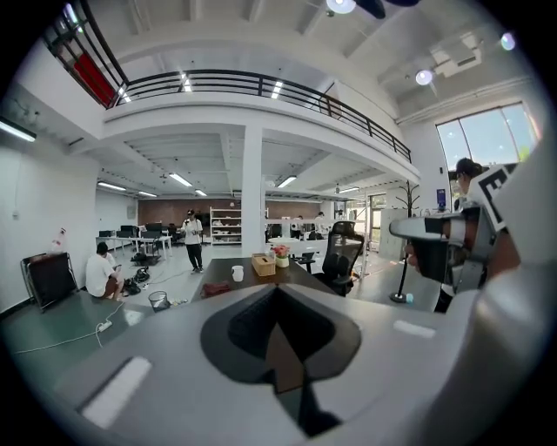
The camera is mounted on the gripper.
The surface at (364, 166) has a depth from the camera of 289.1 cm.
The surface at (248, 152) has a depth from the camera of 133.6 cm.
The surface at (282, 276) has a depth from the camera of 87.9 cm.
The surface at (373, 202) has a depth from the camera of 465.3 cm.
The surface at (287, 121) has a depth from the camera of 143.7 cm.
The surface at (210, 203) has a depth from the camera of 474.1 cm.
